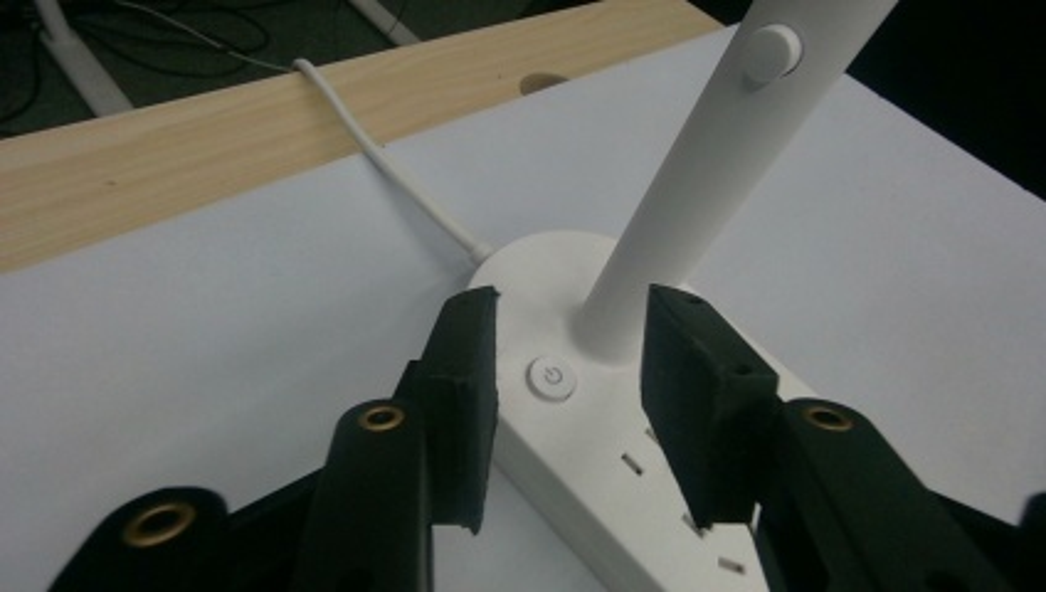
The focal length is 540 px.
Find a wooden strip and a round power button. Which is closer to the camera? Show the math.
Wooden strip: pixel (186, 159), depth ~ 26.1 cm
Round power button: pixel (551, 378), depth ~ 17.3 cm
Depths: 17.3 < 26.1
Answer: round power button
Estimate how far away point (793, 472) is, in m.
0.065
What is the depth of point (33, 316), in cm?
17.9
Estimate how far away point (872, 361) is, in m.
0.257
